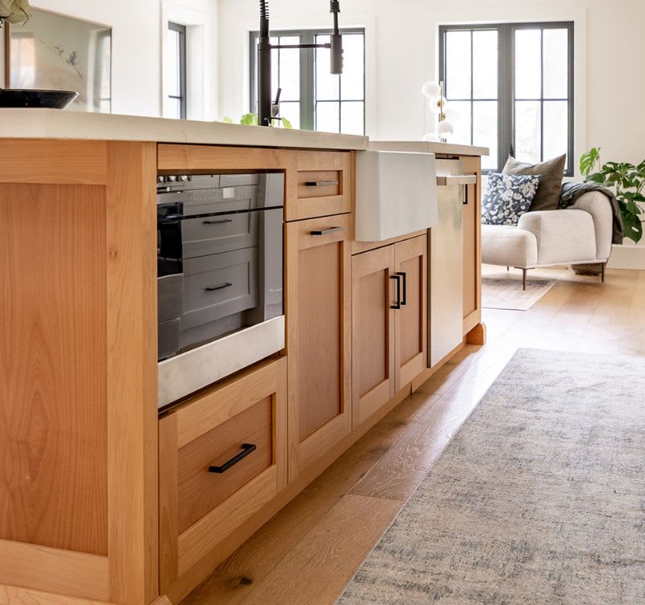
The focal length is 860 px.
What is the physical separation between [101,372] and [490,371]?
238cm

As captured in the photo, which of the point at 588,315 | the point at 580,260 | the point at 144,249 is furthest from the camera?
the point at 580,260

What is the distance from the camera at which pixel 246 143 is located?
5.36ft

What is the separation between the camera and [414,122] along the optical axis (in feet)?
25.7

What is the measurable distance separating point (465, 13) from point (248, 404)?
6.51 meters

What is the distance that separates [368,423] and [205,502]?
1109 millimetres

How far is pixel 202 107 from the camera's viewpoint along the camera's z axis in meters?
8.03

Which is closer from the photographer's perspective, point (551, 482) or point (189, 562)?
point (189, 562)

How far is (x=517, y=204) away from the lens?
6.42 metres

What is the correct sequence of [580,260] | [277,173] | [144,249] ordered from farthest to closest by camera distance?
[580,260] > [277,173] > [144,249]

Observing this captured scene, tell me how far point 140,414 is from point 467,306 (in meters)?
2.69

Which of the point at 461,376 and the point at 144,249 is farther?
the point at 461,376

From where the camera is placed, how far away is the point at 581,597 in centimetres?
160

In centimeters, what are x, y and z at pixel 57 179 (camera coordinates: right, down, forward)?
(-42, -20, 136)

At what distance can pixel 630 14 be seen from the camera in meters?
7.12

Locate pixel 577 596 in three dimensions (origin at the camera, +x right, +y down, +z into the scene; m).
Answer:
(0.48, 0.55, 1.60)

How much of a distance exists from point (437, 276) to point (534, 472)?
1.07 meters

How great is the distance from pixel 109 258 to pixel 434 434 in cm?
157

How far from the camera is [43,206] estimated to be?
140cm

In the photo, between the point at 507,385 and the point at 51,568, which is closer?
the point at 51,568

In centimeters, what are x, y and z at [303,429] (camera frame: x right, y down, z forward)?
(-5, 31, 207)

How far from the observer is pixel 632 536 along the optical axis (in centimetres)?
188

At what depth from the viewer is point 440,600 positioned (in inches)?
62.7
